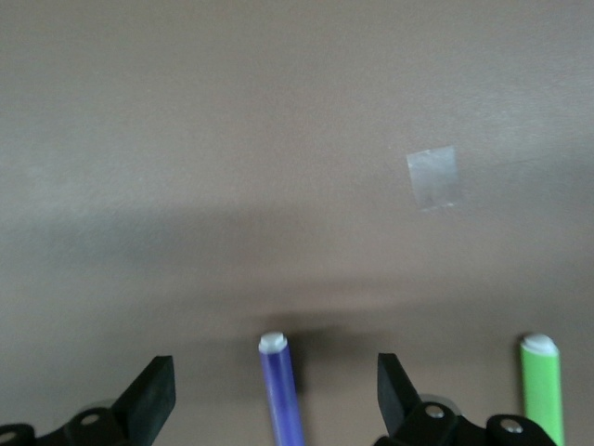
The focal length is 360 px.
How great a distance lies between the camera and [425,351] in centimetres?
19.4

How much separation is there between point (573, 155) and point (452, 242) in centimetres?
7.3

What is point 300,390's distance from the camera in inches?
7.89

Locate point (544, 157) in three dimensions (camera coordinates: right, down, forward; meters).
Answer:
(0.123, -0.035, 0.180)

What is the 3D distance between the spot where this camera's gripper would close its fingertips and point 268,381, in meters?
0.037

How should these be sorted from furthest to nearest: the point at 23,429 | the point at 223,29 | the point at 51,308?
the point at 51,308 > the point at 223,29 > the point at 23,429

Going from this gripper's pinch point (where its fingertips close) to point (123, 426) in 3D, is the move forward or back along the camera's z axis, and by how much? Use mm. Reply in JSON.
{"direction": "back", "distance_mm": 53}

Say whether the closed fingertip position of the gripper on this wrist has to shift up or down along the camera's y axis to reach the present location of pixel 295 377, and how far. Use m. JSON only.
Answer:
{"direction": "down", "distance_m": 0.022}

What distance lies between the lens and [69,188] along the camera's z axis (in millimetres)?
191

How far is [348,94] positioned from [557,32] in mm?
104

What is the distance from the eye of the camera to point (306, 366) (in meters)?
0.198

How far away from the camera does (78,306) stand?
19.9 cm

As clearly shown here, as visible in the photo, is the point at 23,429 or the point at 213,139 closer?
the point at 23,429

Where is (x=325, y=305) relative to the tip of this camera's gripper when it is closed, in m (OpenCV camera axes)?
(0.024, -0.020, 0.029)

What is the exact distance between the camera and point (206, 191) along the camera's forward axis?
7.41 inches

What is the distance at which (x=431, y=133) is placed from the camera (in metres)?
0.180

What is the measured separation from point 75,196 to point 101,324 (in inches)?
2.84

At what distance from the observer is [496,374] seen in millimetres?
194

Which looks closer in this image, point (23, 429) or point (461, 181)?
point (23, 429)

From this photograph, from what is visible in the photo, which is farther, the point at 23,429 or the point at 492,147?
the point at 492,147

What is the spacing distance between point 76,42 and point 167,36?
0.047m

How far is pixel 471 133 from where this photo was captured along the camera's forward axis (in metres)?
0.180

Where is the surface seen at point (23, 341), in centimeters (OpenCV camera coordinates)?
(-15.7, 6.5, 20.2)

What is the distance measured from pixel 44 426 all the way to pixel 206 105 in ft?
0.679

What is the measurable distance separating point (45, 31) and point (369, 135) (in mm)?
173

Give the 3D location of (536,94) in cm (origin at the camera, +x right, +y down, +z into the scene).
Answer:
(11.7, -6.6, 17.6)

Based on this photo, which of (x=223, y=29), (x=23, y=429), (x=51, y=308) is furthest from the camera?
(x=51, y=308)
